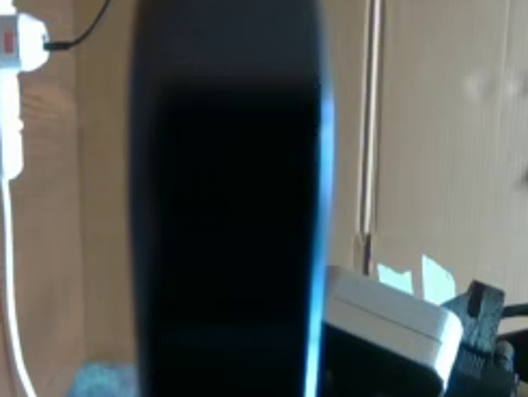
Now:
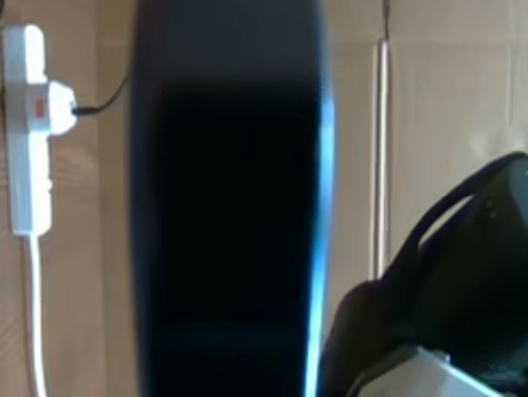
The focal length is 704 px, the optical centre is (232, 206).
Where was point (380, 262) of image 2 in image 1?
[367, 204]
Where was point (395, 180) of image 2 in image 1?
[384, 120]
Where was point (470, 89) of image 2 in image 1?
[467, 28]
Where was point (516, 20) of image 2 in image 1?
out of view
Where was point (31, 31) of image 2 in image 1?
out of view
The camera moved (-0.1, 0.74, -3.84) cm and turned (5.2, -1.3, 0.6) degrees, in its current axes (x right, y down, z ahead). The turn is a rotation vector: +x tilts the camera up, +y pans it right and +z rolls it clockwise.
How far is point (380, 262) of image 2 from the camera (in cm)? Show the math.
Same point in image 1: (367, 204)
Lens distortion: small
Without the rotation = (367, 204) rotated by (-5.2, 1.3, -0.6) degrees = (384, 267)
Disparity in y = 267 - 262 = 5 px, too small to triangulate
Depth by eye ≈ 109.9 cm
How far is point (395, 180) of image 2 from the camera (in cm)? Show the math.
Same point in image 1: (384, 120)
Lens distortion: small
Without the rotation = (384, 120) rotated by (-5.2, 1.3, -0.6) degrees = (399, 182)
Disparity in x = 399 - 395 = 4 px, too small to triangulate
Depth by eye ≈ 108.5 cm
